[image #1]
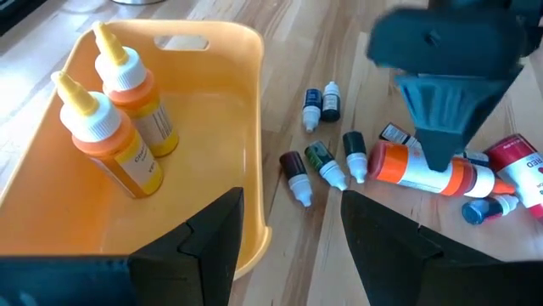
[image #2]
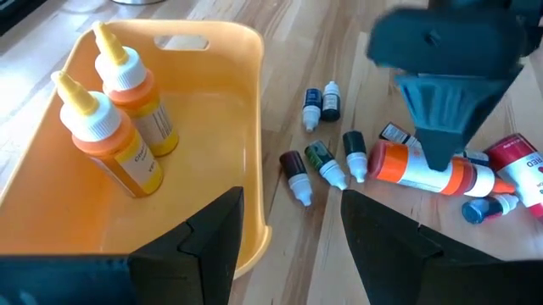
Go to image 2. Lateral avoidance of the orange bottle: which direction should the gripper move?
Right
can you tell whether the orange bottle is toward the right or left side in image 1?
Left
